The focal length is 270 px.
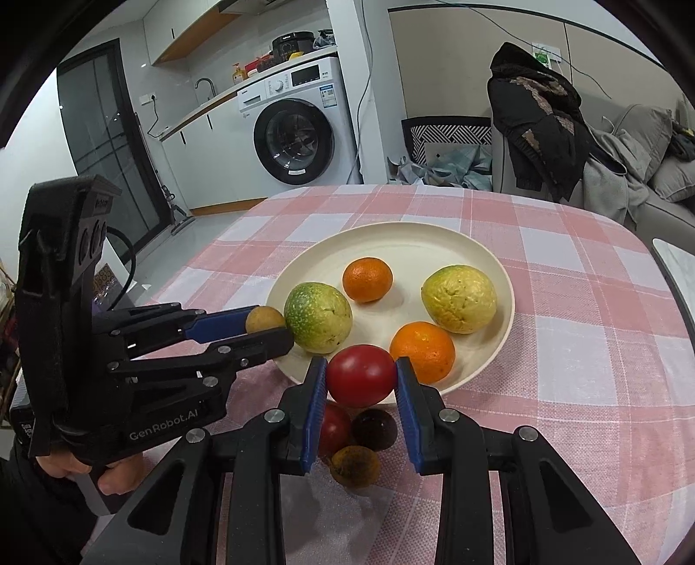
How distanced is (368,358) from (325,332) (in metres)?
0.07

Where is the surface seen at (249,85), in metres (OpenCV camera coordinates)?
(-0.574, -1.114, 0.953)

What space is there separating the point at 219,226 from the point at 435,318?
1.90m

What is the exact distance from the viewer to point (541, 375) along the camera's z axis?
14.7cm

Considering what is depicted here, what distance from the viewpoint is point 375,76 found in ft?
2.81

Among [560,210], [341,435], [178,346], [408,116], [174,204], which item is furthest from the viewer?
[174,204]

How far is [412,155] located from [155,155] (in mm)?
2090

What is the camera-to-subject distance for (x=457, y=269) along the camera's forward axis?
0.16 m

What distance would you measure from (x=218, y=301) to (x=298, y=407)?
9.28 inches

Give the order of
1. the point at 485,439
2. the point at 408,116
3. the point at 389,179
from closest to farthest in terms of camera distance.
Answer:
the point at 485,439
the point at 389,179
the point at 408,116

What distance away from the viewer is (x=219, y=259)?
343 millimetres

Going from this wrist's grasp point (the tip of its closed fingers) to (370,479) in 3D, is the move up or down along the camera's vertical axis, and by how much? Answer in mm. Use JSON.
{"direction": "down", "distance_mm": 55}

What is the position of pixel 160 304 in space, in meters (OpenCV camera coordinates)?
(-0.148, 0.003, 0.157)

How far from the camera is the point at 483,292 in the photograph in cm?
15.4

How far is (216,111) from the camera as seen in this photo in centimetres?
116.8

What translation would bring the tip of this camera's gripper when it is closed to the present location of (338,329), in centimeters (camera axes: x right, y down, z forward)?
(-1.5, -1.8, 4.2)

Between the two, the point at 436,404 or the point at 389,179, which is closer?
the point at 436,404

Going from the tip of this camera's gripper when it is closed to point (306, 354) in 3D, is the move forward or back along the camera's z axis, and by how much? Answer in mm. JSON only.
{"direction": "forward", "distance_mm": 60}

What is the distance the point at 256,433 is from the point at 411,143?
1.66m

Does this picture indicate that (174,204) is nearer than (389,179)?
No

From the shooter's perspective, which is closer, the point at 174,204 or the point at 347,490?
the point at 347,490

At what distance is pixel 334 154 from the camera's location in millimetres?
1119

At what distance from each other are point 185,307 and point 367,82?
1.11 m

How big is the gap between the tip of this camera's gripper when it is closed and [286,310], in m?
0.07

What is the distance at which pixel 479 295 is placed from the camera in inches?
6.03

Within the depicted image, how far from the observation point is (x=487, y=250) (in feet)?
0.68

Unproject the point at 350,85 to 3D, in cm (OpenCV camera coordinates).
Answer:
(-4.3, -92.6, 87.2)
